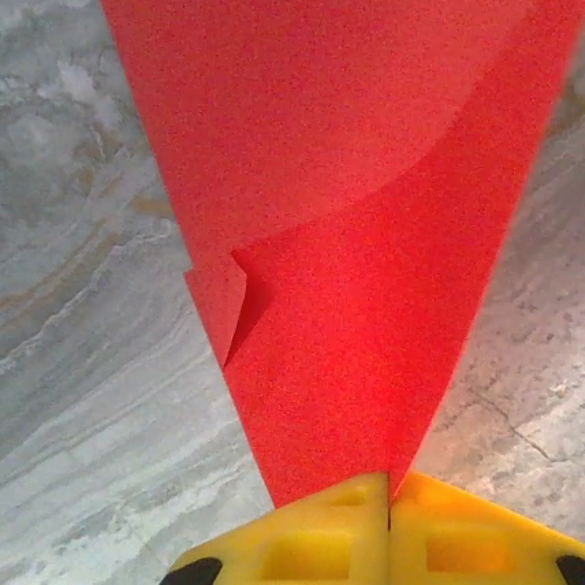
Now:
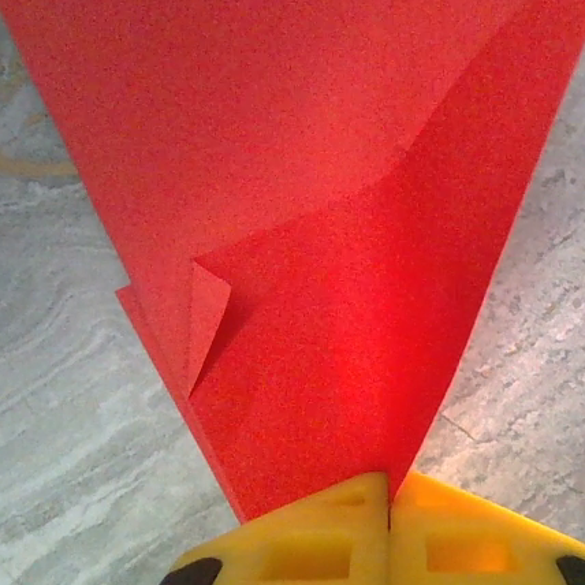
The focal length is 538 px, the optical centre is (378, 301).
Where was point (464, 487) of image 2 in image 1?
[537, 504]
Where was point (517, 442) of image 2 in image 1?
out of view
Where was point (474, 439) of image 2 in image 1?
[549, 457]
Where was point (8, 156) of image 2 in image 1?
[147, 198]
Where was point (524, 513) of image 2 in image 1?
out of view
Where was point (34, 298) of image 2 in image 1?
[163, 313]
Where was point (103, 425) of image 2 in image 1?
[213, 422]
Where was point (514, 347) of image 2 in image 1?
out of view
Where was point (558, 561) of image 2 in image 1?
on the gripper
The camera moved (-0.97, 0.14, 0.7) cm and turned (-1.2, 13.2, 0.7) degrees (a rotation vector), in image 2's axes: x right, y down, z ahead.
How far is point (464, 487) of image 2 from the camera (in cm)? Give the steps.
Same point in image 1: (537, 504)
Lens distortion: small
With the camera's turn undone = (537, 504) rotated by (1.2, -13.2, -0.7) degrees = (410, 482)
Parallax in x = 410 - 464 = -54 px
Pixels from centre = 410 - 378 = 32 px
Depth = (focal length * move right - pixels from centre * move ahead) / parallax = (538 * (-0.97) - 32 * 0.7) / (-54) = (-521.86 - 22.4) / (-54) = -544.26 / (-54) = 10.1 cm
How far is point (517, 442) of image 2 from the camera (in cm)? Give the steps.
Same point in image 1: out of view, so can't triangulate
Depth ~ 10.5 cm
